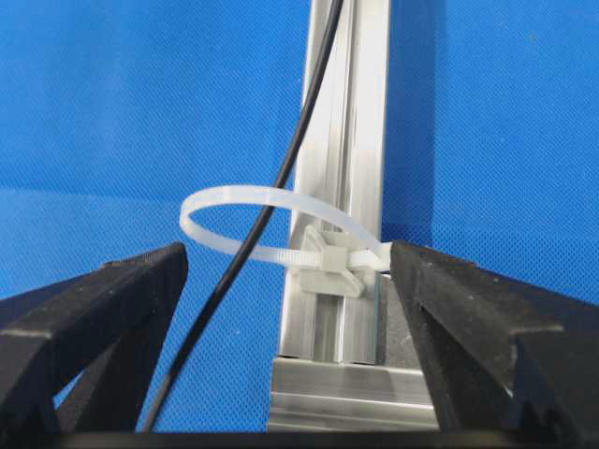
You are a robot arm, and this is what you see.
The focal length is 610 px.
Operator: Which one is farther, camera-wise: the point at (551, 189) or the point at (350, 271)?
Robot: the point at (551, 189)
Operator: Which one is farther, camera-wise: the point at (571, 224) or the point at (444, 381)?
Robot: the point at (571, 224)
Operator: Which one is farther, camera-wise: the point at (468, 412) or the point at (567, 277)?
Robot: the point at (567, 277)
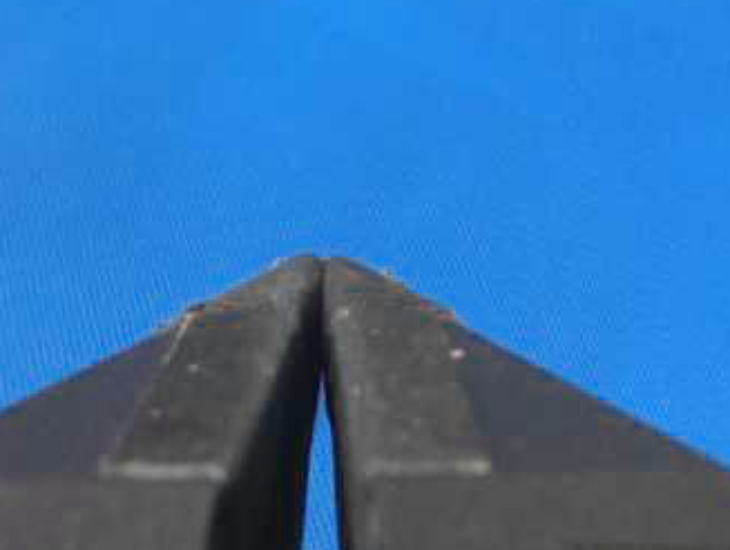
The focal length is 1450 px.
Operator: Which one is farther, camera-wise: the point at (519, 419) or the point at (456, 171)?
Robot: the point at (456, 171)
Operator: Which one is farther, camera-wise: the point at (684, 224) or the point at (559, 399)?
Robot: the point at (684, 224)
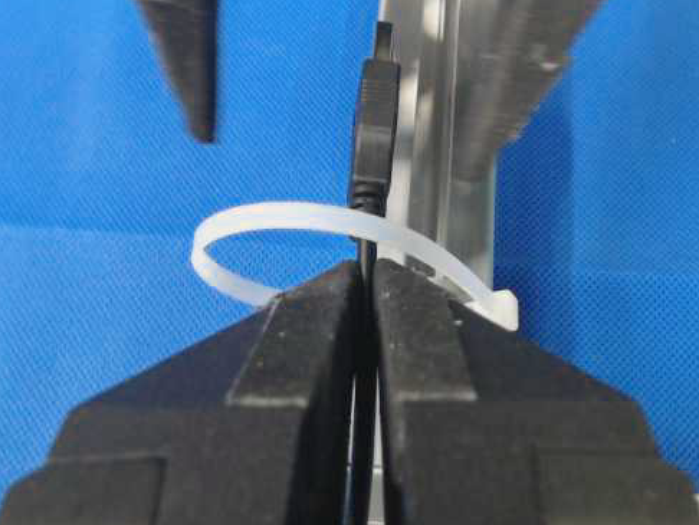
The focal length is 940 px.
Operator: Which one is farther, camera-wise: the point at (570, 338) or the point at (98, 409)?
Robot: the point at (570, 338)
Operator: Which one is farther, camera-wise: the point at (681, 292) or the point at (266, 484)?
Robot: the point at (681, 292)
